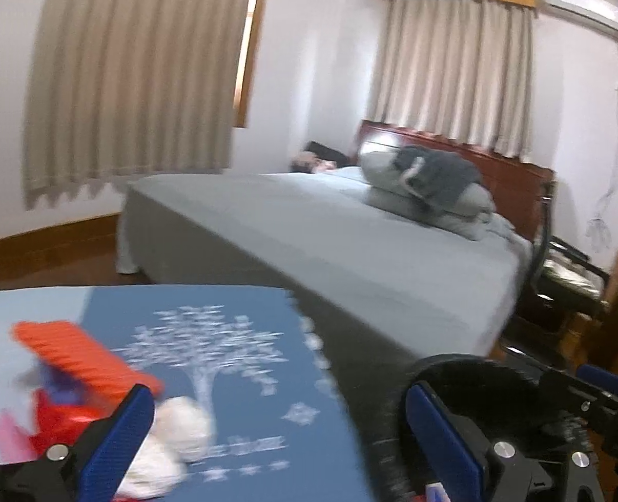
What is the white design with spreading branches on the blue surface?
A picture of a tree

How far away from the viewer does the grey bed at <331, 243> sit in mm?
~939 mm.

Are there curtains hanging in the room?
Yes, curtains are hanging in the room.

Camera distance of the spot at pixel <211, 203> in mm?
~1160 mm.

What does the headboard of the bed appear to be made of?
Dark reddish-brown wood

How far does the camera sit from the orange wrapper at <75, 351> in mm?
~212 mm.

